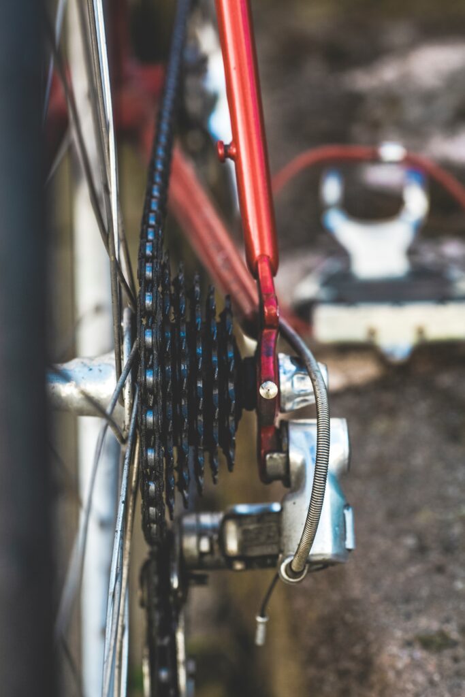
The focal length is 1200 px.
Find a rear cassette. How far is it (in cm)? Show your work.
Pixel: (182, 385)
Edges: (149, 229), (163, 536)
Size in the image = sqrt((163 - 149)^2 + (536 - 229)^2) = 307 px
True size: about 9.7 cm
Distance = focal length * true size / size in the image = 1200 * 9.7 / 307 = 37.9 cm
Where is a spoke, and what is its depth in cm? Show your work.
Pixel: (84, 518)
Edges: (57, 639), (135, 342)
Size in the image = sqrt((135 - 57)^2 + (639 - 342)^2) = 307 px
True size: about 11.4 cm
Distance = focal length * true size / size in the image = 1200 * 11.4 / 307 = 44.6 cm
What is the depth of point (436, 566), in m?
0.52
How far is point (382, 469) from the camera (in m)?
0.60
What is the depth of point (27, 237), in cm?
27.9
